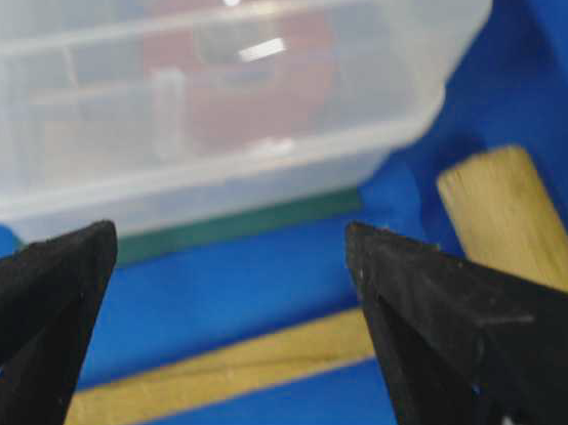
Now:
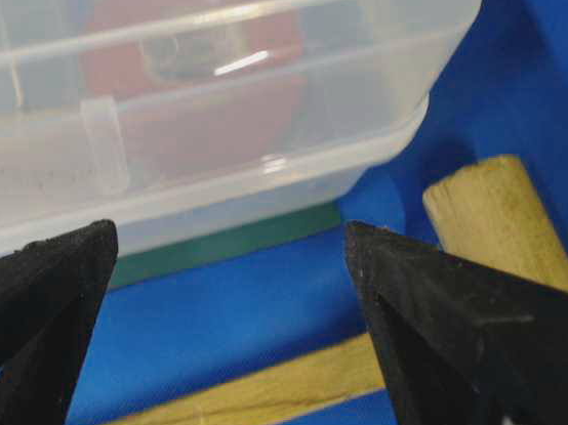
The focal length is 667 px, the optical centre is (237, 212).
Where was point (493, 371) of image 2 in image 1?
on the gripper
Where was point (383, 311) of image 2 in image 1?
on the gripper
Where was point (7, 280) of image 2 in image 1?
on the gripper
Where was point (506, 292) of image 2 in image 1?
on the gripper
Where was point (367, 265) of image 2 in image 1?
on the gripper
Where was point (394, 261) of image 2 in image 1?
on the gripper
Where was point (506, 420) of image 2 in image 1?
on the gripper
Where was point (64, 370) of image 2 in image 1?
on the gripper
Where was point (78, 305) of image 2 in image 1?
on the gripper
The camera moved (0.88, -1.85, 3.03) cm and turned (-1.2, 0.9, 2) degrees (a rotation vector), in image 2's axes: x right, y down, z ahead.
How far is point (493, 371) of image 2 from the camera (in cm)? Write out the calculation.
Match in image 1: it moves with the camera, so can't triangulate
Estimated depth: about 8.2 cm
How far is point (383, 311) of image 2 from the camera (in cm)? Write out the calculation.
Match in image 1: it moves with the camera, so can't triangulate
Estimated depth: about 13.1 cm
